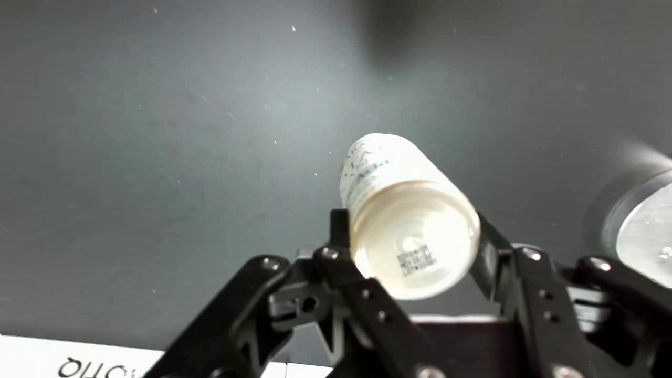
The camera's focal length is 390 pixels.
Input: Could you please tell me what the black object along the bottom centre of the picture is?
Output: A robotic gripper
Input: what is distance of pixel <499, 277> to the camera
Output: 5.2 inches
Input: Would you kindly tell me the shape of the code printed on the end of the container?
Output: Roughly square
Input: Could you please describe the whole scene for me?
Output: A black robotic gripper is reaching in from the bottom of the view, with a white cylindrical container between its fingers. Beneath it is a dark grey surface dotted with small light specks. A round, pale object is partly visible at the right edge, and some white material with dark lettering shows at the bottom left.
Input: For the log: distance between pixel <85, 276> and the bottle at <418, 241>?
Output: 19.7 inches
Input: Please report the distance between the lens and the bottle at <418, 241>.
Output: 5.8 inches
